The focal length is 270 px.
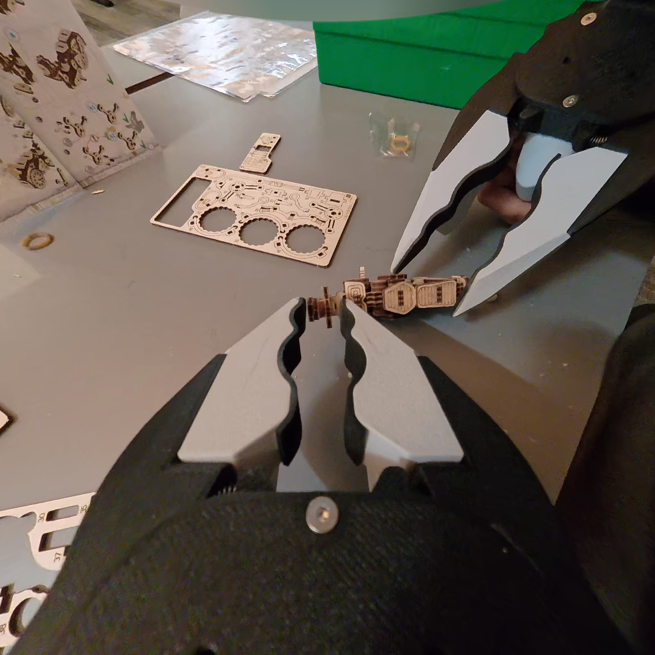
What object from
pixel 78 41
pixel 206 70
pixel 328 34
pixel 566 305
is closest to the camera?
pixel 566 305

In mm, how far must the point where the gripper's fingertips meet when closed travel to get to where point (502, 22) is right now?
332

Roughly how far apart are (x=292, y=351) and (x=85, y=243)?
0.248 m

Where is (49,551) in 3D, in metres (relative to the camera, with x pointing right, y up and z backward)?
(-0.137, -0.110, -0.135)

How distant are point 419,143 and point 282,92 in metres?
0.197

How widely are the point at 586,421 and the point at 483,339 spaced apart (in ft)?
0.233

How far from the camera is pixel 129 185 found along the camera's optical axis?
0.270 metres

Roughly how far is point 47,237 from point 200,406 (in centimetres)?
27.9

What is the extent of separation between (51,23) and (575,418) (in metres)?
0.476

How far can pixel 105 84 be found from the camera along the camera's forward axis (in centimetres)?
25.2

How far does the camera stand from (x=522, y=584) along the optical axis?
0.042 m

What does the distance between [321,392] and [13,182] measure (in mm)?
308

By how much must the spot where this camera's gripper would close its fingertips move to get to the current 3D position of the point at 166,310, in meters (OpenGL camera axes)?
(-0.118, -0.002, -0.050)

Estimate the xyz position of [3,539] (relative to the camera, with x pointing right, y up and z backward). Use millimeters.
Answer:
(-163, -107, -139)

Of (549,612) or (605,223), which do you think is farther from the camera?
(605,223)

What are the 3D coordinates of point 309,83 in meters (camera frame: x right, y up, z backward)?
(-0.024, 0.326, -0.367)

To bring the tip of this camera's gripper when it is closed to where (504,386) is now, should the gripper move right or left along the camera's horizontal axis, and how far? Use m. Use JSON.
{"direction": "right", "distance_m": 0.112}

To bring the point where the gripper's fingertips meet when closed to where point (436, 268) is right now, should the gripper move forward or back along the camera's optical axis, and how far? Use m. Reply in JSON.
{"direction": "forward", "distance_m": 0.065}

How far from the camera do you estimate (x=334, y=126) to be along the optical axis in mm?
317

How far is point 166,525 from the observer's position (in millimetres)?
49

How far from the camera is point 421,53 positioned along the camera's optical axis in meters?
0.298

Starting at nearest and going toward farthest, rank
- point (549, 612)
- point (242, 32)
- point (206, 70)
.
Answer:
point (549, 612), point (206, 70), point (242, 32)

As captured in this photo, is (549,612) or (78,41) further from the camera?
(78,41)

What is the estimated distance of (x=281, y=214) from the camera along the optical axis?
0.246 metres

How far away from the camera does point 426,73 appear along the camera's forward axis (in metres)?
0.311

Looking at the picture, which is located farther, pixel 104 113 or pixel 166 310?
pixel 104 113

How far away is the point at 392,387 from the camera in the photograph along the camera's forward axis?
82 mm
